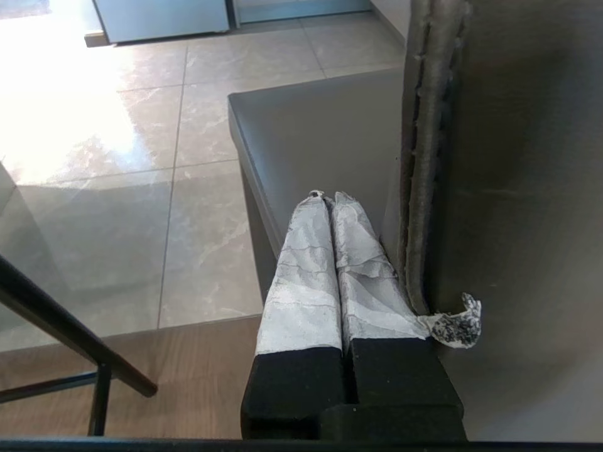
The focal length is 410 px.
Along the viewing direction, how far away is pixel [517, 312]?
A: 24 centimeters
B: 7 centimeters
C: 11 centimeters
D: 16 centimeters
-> C
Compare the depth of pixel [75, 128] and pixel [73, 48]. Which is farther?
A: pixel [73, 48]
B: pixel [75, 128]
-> A
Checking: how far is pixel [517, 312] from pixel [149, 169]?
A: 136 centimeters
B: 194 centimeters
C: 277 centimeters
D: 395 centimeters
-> A
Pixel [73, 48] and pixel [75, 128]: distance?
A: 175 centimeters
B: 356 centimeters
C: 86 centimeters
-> C
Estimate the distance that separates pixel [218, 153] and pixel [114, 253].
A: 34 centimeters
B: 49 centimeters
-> B
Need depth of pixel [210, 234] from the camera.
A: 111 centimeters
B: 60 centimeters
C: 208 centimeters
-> A
